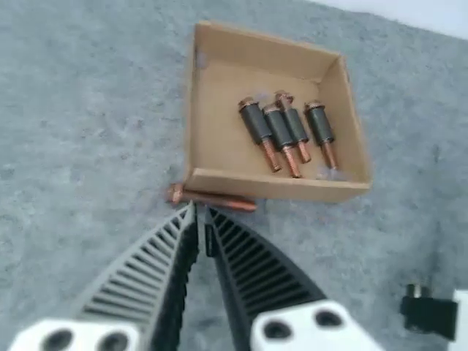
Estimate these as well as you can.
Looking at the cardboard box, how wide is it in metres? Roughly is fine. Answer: Just about 0.17 m.
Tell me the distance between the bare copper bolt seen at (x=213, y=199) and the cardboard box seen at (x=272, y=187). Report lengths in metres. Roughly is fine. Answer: They're about 0.05 m apart.
